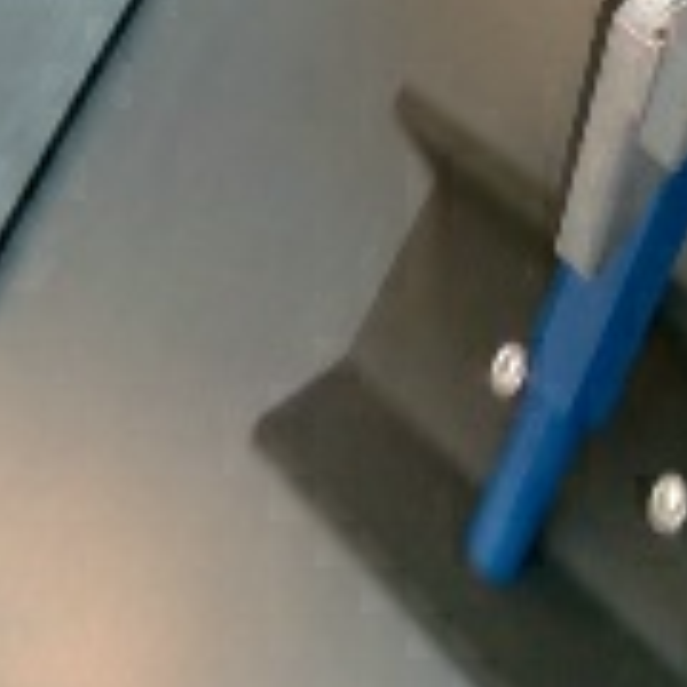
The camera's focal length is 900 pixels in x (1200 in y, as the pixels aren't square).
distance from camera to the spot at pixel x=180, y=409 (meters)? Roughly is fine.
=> Around 0.31 m
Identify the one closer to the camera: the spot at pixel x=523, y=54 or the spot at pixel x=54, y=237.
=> The spot at pixel x=523, y=54
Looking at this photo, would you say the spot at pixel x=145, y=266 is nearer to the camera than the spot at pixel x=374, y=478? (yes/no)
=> No
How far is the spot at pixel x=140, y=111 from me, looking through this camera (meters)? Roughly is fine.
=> Around 0.34 m
